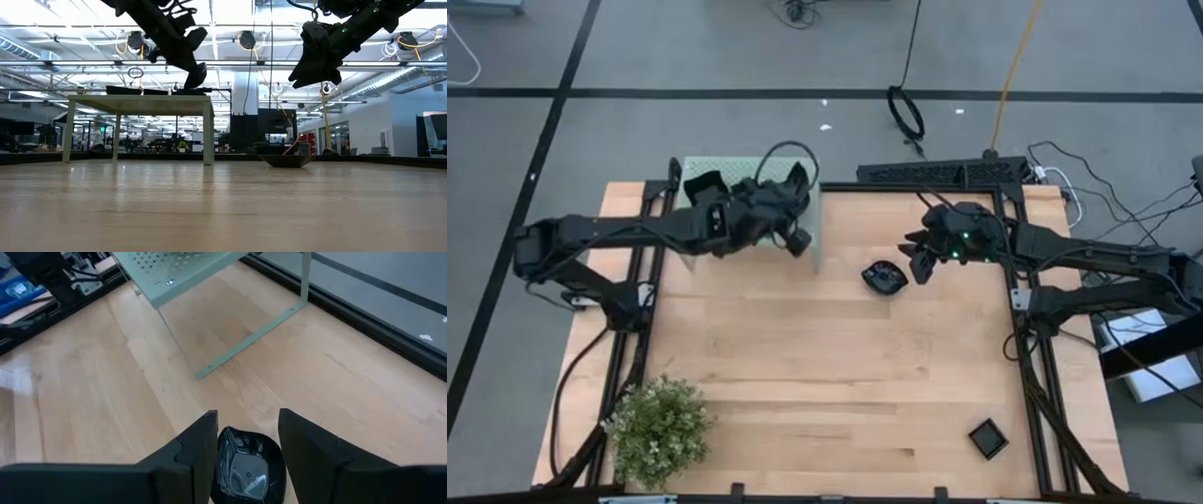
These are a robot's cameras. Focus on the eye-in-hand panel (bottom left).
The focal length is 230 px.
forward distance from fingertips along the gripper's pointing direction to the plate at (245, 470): 9.7 centimeters.
